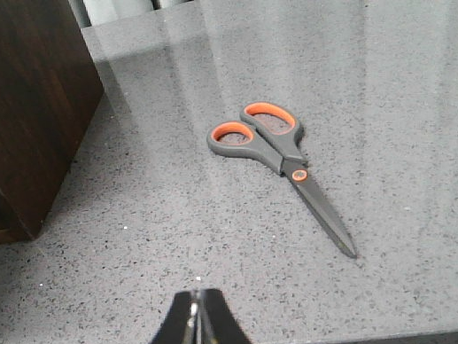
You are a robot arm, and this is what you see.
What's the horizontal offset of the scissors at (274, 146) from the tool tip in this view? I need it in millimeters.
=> Right 67mm
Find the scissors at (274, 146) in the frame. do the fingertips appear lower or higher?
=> Lower
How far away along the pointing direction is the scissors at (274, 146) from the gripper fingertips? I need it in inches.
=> About 10.1in
